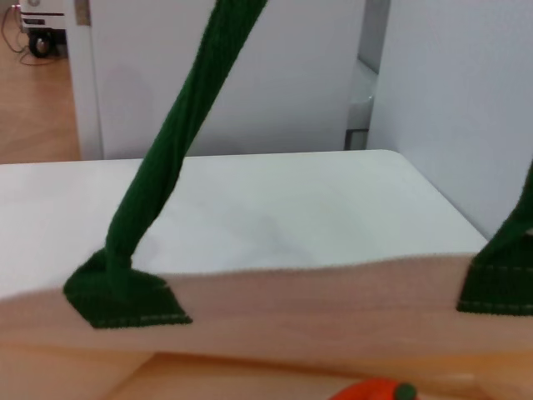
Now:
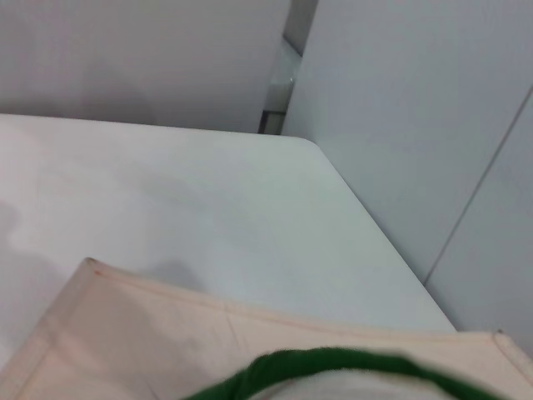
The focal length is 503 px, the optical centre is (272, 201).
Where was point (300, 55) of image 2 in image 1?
[376, 73]
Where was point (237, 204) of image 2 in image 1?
[330, 212]
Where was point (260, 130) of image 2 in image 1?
[345, 147]
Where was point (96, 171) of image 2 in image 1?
[207, 197]
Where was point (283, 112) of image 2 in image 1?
[366, 129]
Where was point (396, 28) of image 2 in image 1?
[462, 34]
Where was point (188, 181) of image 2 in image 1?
[285, 197]
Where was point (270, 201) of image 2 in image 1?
[360, 207]
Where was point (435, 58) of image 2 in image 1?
[501, 55]
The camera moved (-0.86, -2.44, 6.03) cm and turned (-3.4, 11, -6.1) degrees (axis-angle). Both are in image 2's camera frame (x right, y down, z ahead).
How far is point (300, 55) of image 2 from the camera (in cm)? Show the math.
In image 1: (376, 73)
Lens distortion: small
Corrected for the turn = (376, 73) rotated by (3.4, -11, 6.1) degrees = (293, 51)
Parallax in x = 293 - 300 = -7 px, too small to triangulate
Estimated depth ≈ 79.1 cm
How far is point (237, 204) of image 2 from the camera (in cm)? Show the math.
In image 1: (330, 212)
Lens distortion: small
Corrected for the turn = (330, 212) rotated by (3.4, -11, 6.1) degrees = (233, 183)
Parallax in y = 183 - 204 = -21 px
Pixels from centre = 183 - 201 = -18 px
Depth = (focal length * move down - pixels from centre * move ahead) / parallax = (503 * (-2.44) - (-18) * 6.03) / (-21) = (-1227.32 - (-108.54)) / (-21) = -1118.78 / (-21) = 53.3 cm
